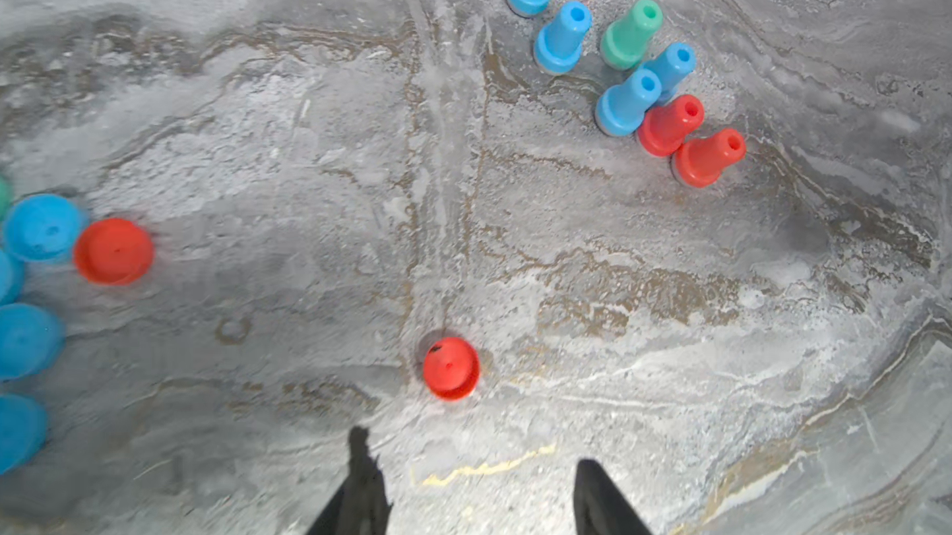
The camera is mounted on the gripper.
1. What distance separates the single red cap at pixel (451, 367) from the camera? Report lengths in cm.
20.5 centimeters
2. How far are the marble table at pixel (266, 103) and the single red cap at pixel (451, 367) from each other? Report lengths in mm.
148 millimeters
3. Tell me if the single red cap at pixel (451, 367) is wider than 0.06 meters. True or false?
false
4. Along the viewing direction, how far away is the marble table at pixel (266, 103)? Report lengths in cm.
21.4 centimeters
